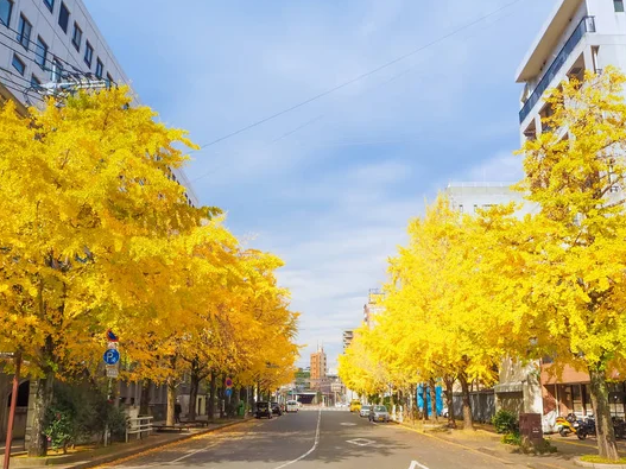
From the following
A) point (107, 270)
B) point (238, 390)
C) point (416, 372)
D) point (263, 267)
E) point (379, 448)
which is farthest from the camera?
point (238, 390)

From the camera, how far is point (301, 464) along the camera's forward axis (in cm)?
1542

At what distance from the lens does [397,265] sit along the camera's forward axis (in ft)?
102

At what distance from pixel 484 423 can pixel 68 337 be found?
1344 inches

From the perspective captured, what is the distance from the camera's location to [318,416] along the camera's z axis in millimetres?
68000

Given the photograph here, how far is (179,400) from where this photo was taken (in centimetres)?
5925

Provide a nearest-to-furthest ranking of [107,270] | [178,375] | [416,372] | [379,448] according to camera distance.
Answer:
[107,270]
[379,448]
[178,375]
[416,372]

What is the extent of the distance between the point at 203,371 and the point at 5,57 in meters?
22.3

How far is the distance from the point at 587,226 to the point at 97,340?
1484 centimetres

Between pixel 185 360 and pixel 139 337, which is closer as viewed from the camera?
pixel 139 337

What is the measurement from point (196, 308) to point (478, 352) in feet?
31.4

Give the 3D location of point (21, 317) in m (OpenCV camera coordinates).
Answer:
(-7.37, 2.11, 13.79)

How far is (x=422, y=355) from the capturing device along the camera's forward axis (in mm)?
27163

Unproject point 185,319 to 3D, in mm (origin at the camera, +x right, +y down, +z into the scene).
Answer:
(-4136, 2786, 17796)

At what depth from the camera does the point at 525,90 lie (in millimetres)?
38330

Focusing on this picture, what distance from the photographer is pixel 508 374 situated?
35846mm

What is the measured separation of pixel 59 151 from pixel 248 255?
18744 millimetres

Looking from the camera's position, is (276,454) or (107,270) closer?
(107,270)

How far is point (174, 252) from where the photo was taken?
13.1 metres

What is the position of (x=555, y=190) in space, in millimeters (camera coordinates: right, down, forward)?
(7235, -1307, 16572)

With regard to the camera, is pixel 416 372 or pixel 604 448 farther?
pixel 416 372

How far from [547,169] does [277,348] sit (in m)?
24.0

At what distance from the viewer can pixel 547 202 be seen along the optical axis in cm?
1527
